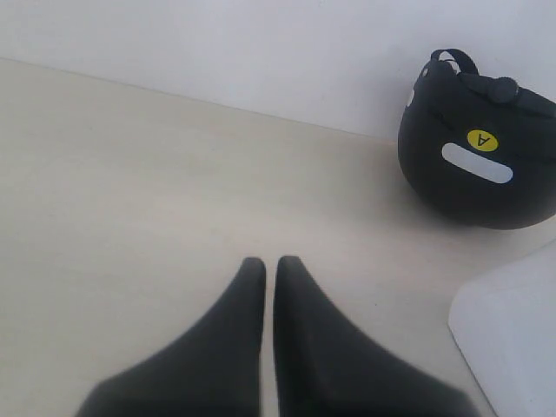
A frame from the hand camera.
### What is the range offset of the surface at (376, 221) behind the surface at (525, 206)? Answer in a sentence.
From the camera, the surface at (376, 221) is more distant than the surface at (525, 206) by 0.079m.

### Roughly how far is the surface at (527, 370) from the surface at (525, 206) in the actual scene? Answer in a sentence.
distance from the surface at (527, 370) to the surface at (525, 206) is roughly 0.182m

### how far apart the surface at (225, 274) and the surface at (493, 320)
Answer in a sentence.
The distance from the surface at (225, 274) to the surface at (493, 320) is 0.205m.

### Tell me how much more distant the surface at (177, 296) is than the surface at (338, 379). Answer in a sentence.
The additional distance from the camera to the surface at (177, 296), beyond the surface at (338, 379), is 0.275m.

